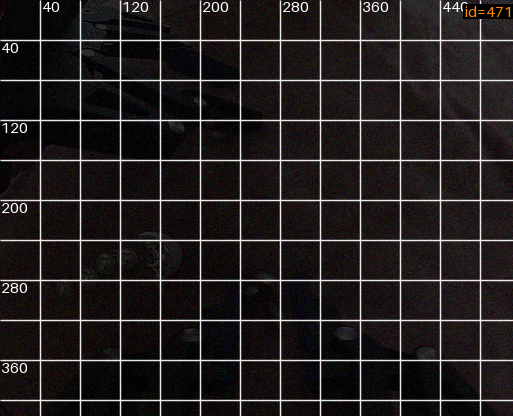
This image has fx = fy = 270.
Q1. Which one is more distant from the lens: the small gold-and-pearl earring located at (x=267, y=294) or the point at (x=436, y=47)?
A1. point at (x=436, y=47)

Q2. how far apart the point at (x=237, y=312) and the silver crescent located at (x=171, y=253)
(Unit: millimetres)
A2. 53

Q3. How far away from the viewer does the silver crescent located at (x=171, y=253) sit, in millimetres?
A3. 124

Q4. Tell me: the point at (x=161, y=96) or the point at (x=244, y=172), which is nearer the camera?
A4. point at (x=161, y=96)

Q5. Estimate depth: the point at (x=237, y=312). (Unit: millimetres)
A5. 86

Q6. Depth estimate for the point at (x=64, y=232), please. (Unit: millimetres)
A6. 137

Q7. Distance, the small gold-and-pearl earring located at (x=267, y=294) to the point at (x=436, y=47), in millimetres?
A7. 257

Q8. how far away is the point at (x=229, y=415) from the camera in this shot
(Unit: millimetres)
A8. 89

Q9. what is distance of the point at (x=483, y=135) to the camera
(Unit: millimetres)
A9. 123

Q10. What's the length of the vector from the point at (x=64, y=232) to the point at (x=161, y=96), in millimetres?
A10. 106

